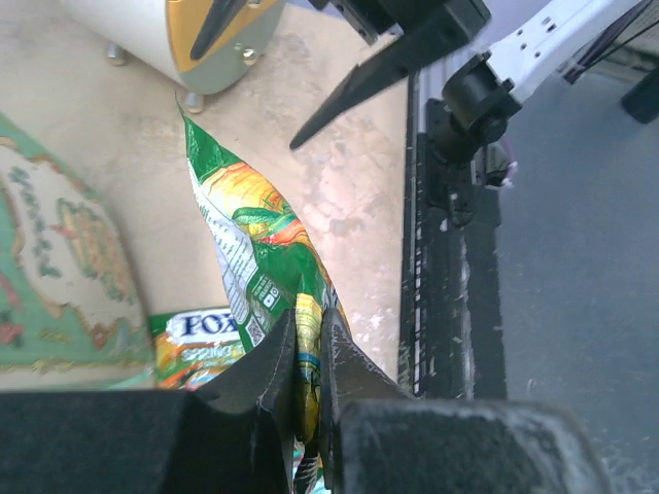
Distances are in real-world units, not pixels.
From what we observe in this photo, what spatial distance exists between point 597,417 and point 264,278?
506mm

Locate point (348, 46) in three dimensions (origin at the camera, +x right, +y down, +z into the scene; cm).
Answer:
(2.3, -33.7, 65.9)

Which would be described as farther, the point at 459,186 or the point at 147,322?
the point at 459,186

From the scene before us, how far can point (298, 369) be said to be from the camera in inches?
4.22

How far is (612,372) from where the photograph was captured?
0.504 meters

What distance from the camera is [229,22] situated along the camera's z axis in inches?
8.46

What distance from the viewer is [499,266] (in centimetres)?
53.4

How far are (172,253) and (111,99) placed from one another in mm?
234

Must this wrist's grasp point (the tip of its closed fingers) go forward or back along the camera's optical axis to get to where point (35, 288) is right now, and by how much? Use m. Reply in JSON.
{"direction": "forward", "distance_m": 0.082}

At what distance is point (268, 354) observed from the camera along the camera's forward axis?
0.098 m

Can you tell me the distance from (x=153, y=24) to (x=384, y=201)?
1.079 feet

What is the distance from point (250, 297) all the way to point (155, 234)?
33.8 cm

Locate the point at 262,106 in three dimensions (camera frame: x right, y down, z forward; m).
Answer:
(-0.102, -0.203, 0.562)

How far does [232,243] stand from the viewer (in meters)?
0.158

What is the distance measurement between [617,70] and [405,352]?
764 mm

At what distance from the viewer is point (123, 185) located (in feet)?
1.525

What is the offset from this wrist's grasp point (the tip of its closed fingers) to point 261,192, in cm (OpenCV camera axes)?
(-2.2, -4.8, 1.5)

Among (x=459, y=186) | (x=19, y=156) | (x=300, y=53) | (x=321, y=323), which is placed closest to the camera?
(x=321, y=323)

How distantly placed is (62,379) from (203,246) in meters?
0.229

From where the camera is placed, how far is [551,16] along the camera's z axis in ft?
1.378

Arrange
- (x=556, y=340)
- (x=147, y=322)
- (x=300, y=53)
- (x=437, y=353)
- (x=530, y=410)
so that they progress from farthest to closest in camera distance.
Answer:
(x=300, y=53), (x=556, y=340), (x=437, y=353), (x=147, y=322), (x=530, y=410)

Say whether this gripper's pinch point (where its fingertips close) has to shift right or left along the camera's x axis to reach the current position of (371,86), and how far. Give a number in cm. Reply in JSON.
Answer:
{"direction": "right", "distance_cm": 2.8}

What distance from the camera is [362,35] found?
0.259 meters

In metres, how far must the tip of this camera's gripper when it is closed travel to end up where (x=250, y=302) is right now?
0.028

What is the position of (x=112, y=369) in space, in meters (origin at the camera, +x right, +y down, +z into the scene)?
(-0.173, 0.093, 0.308)

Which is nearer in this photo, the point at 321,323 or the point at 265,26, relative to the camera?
the point at 321,323
